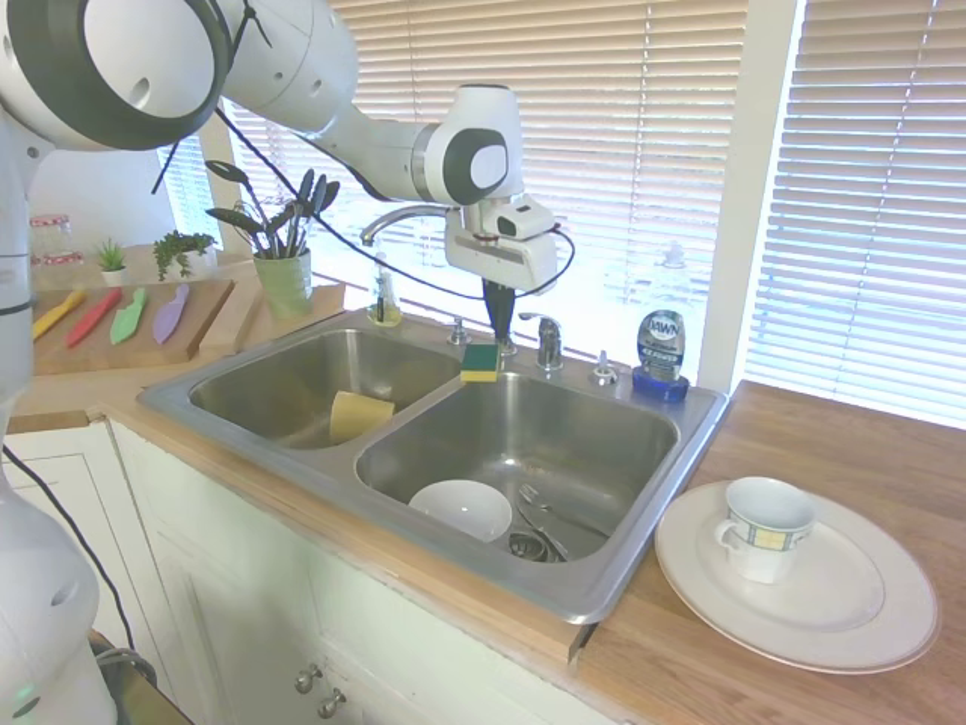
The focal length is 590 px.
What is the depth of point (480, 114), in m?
0.684
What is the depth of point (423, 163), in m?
0.663
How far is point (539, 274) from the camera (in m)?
0.759
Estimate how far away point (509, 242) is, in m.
0.761
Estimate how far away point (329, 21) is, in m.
0.466
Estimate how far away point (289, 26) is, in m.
0.430
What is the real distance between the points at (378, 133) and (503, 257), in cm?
22.4
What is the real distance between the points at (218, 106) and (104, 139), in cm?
6.6
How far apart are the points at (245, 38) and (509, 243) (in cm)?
41.0
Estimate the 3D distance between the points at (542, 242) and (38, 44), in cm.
55.1
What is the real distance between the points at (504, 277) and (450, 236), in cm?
12.2
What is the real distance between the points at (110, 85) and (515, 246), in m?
0.509
